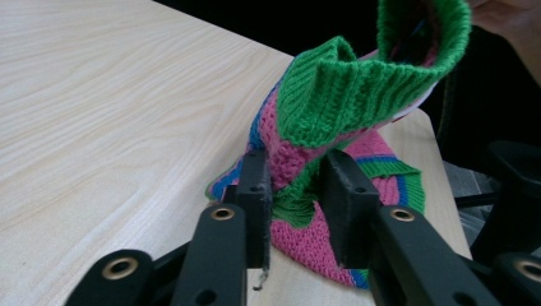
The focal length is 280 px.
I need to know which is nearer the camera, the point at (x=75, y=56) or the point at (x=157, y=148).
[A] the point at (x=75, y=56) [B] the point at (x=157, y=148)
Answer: B
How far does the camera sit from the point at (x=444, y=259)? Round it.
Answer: 2 inches.
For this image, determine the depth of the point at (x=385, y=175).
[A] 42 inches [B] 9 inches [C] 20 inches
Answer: B
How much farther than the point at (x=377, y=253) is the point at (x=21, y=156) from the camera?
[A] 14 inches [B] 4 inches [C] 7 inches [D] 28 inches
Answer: B
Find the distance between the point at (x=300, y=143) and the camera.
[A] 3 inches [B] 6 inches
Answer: A
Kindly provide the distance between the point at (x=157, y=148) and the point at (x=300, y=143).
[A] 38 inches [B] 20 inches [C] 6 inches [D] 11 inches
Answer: C
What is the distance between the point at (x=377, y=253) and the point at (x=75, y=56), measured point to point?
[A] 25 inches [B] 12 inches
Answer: B
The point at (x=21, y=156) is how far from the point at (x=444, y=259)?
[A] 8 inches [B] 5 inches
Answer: A
